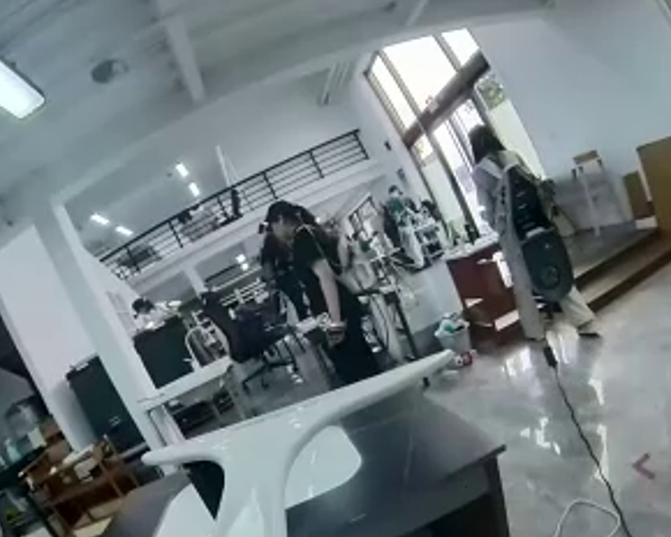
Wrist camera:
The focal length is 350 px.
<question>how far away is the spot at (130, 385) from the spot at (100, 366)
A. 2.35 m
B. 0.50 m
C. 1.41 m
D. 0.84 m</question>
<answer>B</answer>
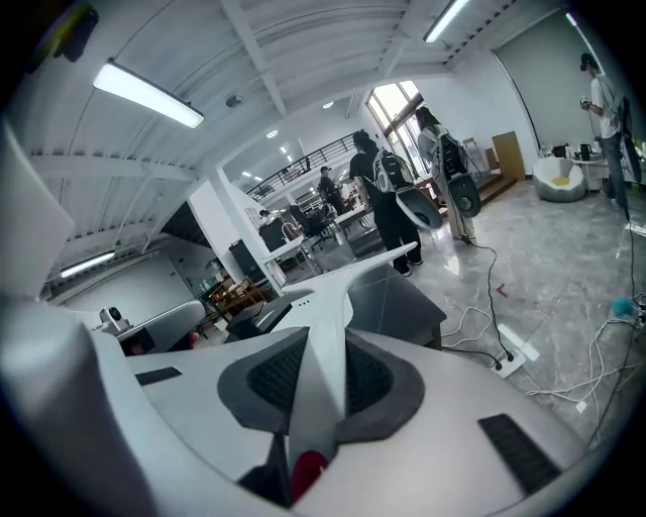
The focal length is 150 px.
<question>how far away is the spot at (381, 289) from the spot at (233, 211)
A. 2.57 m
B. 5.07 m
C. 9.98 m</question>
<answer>A</answer>
